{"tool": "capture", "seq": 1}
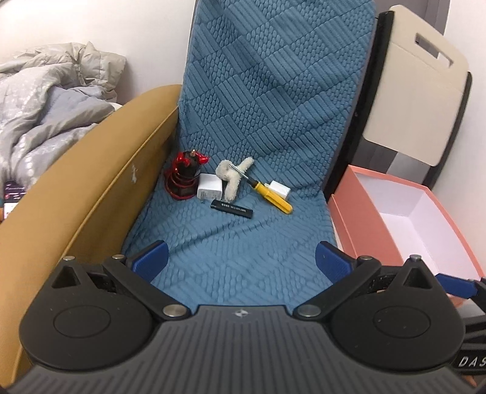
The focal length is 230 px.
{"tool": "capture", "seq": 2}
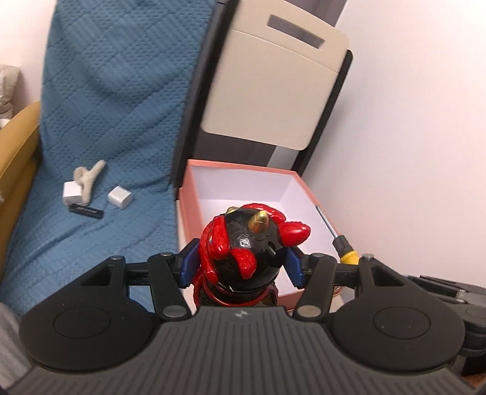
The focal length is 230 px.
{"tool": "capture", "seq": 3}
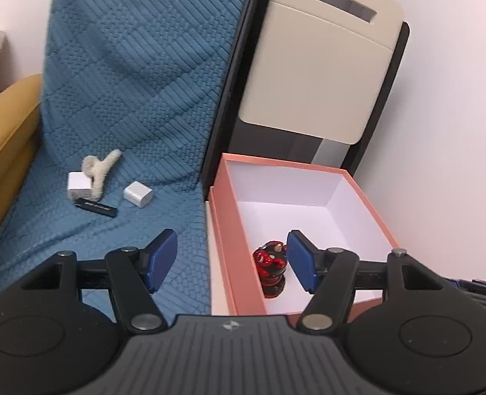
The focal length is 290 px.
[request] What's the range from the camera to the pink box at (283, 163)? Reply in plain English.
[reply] The pink box at (283, 163) sits 602 mm from the camera.
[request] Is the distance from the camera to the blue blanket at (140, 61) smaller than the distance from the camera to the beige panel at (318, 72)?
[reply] yes
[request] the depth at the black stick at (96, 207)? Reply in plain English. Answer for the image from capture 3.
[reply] The distance between the lens and the black stick at (96, 207) is 489 mm.
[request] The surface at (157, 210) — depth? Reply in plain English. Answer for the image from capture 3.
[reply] Looking through the camera, the surface at (157, 210) is about 545 mm away.
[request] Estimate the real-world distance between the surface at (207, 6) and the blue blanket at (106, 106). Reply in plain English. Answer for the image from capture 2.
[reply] A string stretched from the surface at (207, 6) to the blue blanket at (106, 106) would measure 285 mm.
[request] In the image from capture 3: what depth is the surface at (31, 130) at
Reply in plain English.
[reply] The surface at (31, 130) has a depth from the camera of 426 mm.
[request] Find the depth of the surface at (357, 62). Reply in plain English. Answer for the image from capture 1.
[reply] In camera coordinates, the surface at (357, 62) has a depth of 358 mm.
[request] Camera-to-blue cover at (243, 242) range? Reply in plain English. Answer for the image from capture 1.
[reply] The depth at the blue cover at (243, 242) is 389 mm.
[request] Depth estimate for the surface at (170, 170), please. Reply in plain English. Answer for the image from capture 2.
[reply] From where the picture was taken, the surface at (170, 170) is about 528 mm away.
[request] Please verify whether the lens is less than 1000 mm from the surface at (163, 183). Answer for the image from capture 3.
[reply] yes
